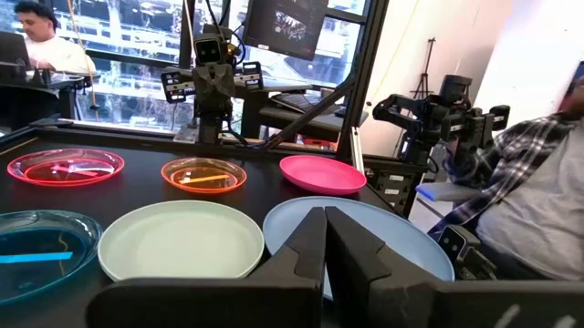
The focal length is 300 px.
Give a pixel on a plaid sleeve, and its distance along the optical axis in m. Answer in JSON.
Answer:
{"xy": [504, 169], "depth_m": 0.679}

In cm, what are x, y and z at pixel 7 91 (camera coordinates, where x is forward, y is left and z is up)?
(176.7, 173.2, 45.6)

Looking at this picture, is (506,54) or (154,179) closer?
(154,179)

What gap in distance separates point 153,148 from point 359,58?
534 millimetres

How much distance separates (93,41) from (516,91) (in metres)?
3.798

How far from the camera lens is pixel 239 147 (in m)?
0.746

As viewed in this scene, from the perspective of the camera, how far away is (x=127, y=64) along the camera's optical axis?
2668mm

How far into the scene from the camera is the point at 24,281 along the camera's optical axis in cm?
28.1

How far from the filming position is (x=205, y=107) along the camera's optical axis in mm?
687

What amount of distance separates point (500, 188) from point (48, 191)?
2.824 ft

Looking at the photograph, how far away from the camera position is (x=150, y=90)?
9.143 ft

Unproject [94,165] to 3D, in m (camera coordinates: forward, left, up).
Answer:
(0.535, 0.366, 0.003)

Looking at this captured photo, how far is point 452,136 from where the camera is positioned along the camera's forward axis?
0.729 metres

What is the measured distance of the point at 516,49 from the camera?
2.706 meters

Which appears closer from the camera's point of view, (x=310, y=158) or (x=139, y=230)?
(x=139, y=230)

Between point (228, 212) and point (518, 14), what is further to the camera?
point (518, 14)

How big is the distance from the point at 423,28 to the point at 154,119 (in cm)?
284.4

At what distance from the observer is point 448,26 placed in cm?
297.6
